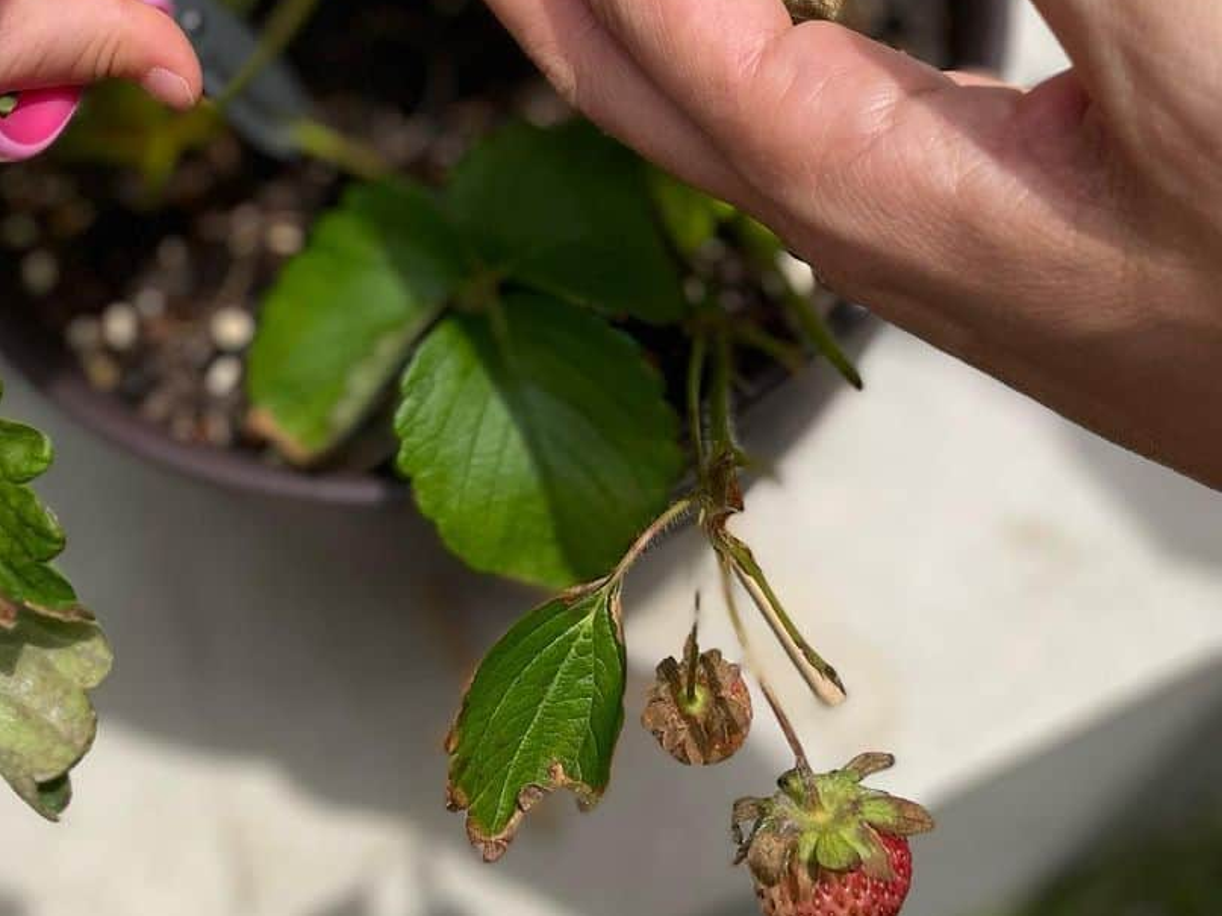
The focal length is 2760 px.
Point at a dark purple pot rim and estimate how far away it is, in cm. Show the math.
Location: (252, 467)
Edge pixels: (24, 376), (997, 64)
Size in the image = √((997 − 24)² + (376 − 64)²) = 1022 px
Actual size ≈ 19.9 cm
Depth = focal length × actual size ÷ size in the image = 2760 × 19.9 ÷ 1022 = 53.7 cm
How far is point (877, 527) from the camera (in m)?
0.60
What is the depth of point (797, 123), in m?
0.41
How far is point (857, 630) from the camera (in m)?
0.59
